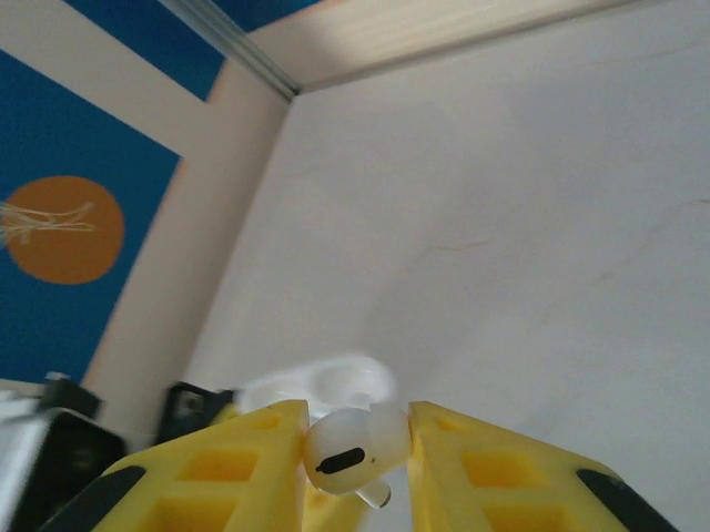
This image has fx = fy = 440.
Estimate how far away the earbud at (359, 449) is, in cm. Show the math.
Physical span ≈ 2.0 cm
Edge pixels: (308, 434), (402, 463)
Span in pixels = √((402 - 308)² + (463 - 434)²) = 98 px
Depth = focal length · physical span / span in pixels = 440 · 2.0 / 98 = 9.0 cm
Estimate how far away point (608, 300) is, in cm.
38.0
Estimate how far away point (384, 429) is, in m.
0.085
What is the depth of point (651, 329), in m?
0.352
